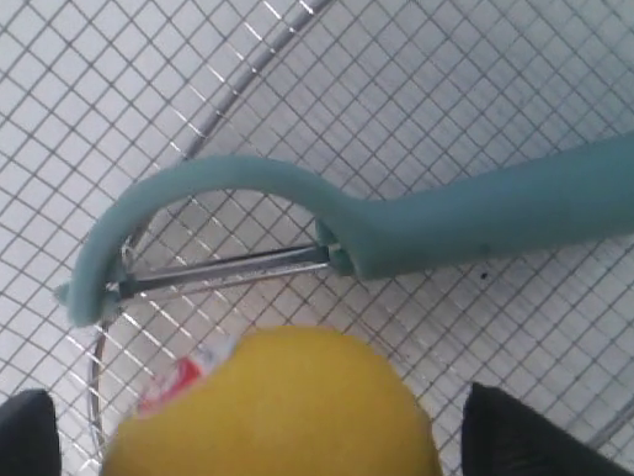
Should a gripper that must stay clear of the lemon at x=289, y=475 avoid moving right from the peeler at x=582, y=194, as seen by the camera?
No.

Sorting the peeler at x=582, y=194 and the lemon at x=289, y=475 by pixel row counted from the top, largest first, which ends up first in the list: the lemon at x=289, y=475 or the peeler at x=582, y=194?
The lemon.

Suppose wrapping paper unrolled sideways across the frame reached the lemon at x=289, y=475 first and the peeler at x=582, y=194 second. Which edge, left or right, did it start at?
Left.

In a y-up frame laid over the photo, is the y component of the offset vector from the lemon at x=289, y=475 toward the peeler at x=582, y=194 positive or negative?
Positive.

